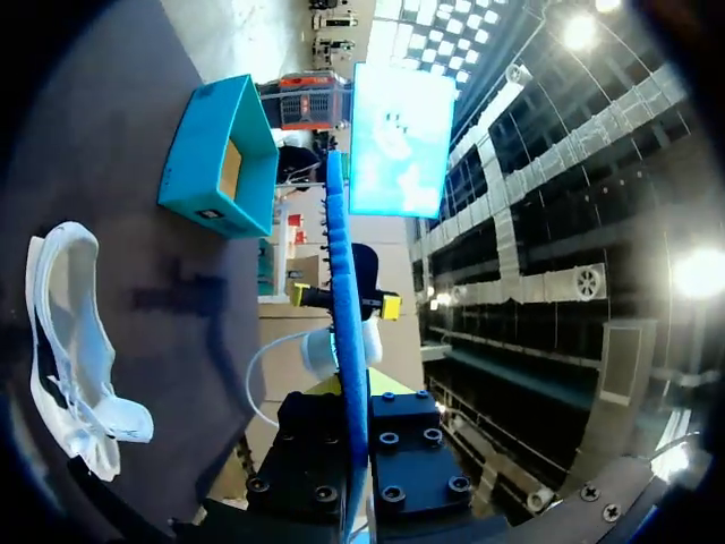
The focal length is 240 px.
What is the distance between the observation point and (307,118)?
102.00 inches

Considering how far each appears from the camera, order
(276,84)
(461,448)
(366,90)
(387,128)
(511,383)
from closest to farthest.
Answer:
(366,90) < (387,128) < (276,84) < (511,383) < (461,448)

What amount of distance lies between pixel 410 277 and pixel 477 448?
5476 millimetres

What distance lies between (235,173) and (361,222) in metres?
2.02

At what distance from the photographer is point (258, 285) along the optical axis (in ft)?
5.96

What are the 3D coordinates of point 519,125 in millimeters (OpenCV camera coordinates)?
(3594, -3440, 3680)

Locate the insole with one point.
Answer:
(346, 285)

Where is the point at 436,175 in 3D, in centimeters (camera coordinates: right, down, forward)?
(51.9, -69.6, 146.2)

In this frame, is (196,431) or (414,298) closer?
(196,431)

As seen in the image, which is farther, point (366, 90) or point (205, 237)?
point (366, 90)

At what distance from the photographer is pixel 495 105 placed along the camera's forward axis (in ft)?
13.25

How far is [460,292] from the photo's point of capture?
636.3cm

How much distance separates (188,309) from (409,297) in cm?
215.7

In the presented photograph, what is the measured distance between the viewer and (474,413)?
5.11 m

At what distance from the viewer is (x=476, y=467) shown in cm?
429.9

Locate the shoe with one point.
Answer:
(67, 340)

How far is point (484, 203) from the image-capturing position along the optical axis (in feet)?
17.11

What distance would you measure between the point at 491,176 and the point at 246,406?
616.1cm

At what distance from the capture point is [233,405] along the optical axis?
0.59 meters
